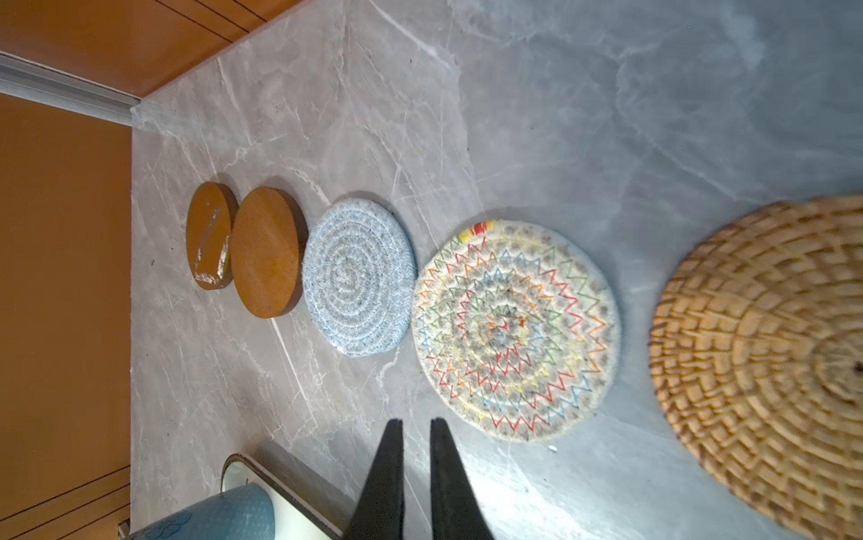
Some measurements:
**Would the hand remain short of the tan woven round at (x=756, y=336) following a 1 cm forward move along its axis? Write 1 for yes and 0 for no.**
1

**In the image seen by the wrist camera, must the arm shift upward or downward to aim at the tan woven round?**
The answer is up.

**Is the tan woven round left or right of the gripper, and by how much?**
Roughly 11.9 cm right for the tan woven round.

